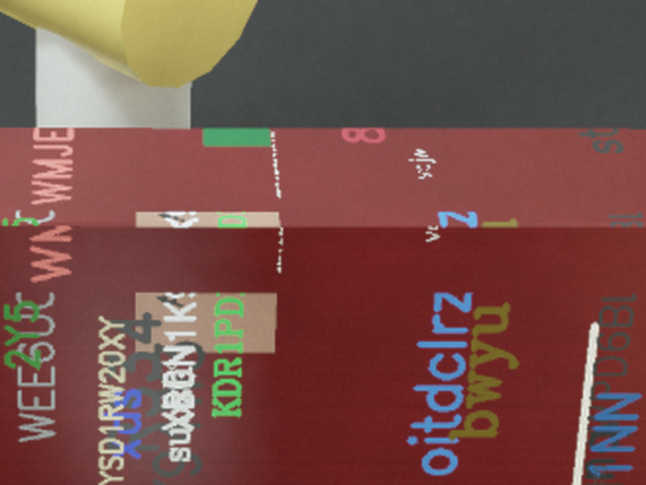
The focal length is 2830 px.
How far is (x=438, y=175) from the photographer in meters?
0.795

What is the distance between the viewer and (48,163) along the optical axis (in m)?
0.791

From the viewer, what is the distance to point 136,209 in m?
0.774

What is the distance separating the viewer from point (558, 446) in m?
0.820

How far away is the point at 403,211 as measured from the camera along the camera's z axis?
2.556 feet

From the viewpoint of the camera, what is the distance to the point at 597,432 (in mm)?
818

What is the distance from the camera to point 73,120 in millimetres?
1014
